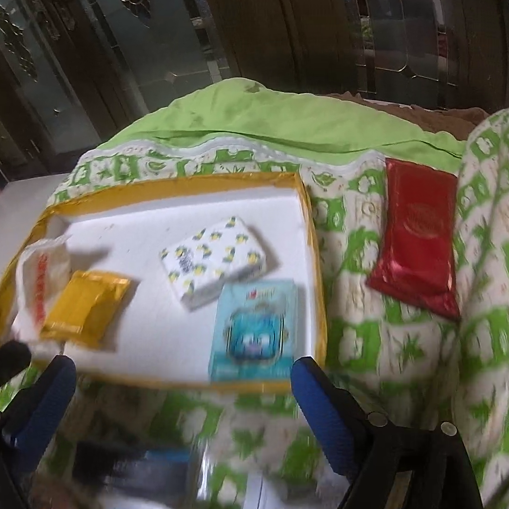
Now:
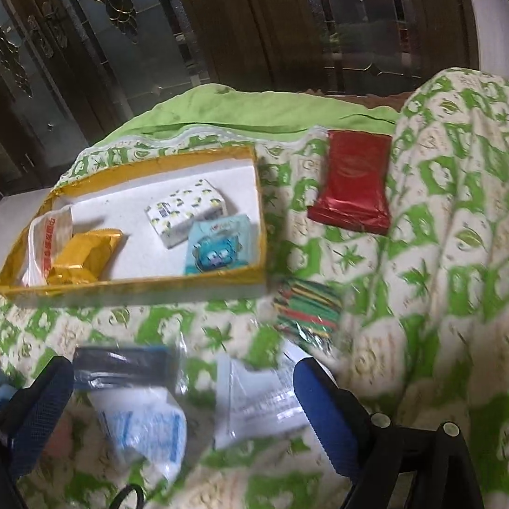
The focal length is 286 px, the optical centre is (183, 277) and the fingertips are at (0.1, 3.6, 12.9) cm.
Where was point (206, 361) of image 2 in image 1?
[233, 469]
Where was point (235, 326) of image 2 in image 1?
[270, 430]
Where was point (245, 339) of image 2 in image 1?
[280, 447]
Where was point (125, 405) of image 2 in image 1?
out of view
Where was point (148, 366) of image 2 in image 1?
[165, 478]
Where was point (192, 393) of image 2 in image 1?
[214, 504]
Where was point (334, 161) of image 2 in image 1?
[398, 209]
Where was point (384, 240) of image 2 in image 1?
[448, 329]
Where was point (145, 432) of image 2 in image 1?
out of view
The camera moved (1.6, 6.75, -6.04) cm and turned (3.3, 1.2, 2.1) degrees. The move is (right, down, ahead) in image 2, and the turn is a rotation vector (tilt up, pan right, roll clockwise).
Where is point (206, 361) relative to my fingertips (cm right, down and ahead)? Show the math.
Same point in image 1: (233, 469)
Lens distortion: too large to triangulate
Depth by eye ≈ 20.2 cm
Right of the camera ≈ 1.7 cm
Down from the camera ≈ 6.1 cm
Offset = (right, down, depth) − fingertips = (1.7, 6.1, 20.2) − (0.1, 3.6, 12.9) = (1.6, 2.5, 7.3) cm
Is that point where the fingertips would close? no
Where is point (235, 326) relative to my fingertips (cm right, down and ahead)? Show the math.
Same point in image 1: (270, 430)
Lens distortion: too large to triangulate
Depth by eye ≈ 21.3 cm
Right of the camera = (x − centre x) × depth / focal length = (235 − 183) × 21.3 / 286 = 3.9 cm
Down from the camera = (y − centre y) × depth / focal length = (326 − 277) × 21.3 / 286 = 3.6 cm
Offset = (right, down, depth) − fingertips = (3.9, 3.6, 21.3) − (0.1, 3.6, 12.9) = (3.8, 0.0, 8.4) cm
Is that point where the fingertips would close? no
